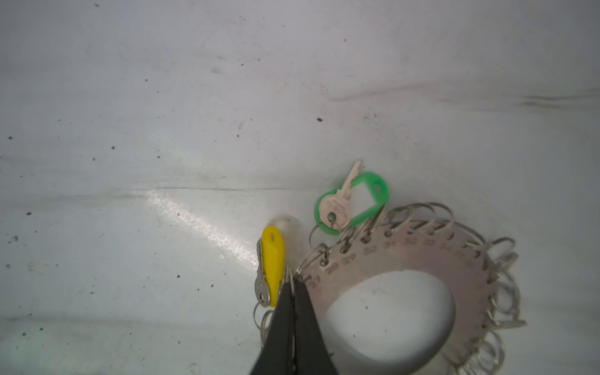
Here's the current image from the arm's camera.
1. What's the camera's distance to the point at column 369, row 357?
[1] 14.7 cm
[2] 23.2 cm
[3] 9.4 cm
[1] 14.7 cm
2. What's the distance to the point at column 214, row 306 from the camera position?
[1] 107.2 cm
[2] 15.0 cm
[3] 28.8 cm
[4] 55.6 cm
[2] 15.0 cm
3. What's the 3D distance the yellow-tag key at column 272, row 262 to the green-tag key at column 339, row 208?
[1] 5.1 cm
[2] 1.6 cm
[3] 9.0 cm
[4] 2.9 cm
[1] 5.1 cm
